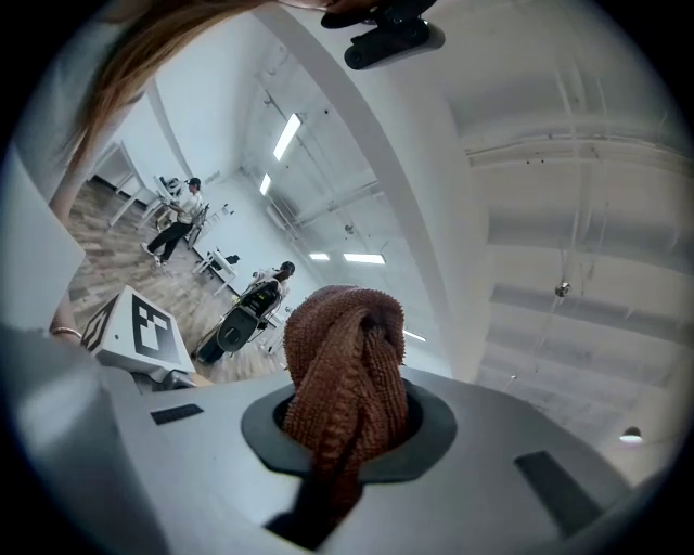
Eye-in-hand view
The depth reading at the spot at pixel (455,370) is 2.63 meters.
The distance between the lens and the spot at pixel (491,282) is 2.68 meters.
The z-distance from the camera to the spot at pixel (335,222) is 4.76 meters.
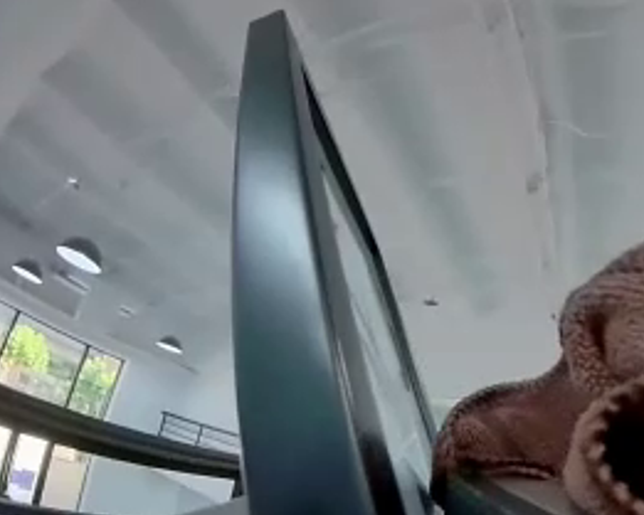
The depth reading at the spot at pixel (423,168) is 3.58 meters.
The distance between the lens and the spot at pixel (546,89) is 2.33 meters.
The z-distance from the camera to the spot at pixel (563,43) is 1.99 meters.
